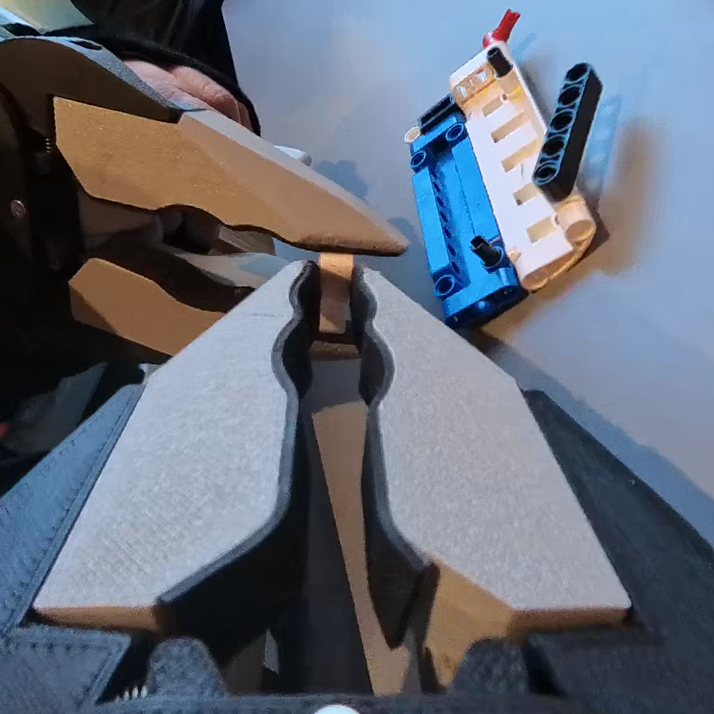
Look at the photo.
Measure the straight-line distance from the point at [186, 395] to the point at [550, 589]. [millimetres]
57 millimeters
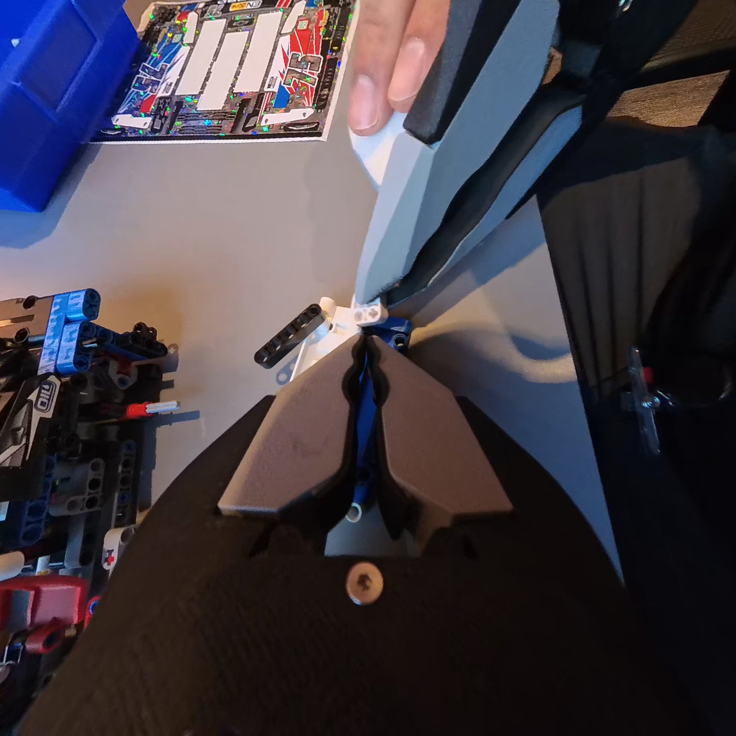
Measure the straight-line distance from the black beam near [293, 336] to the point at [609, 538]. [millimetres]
158 millimeters
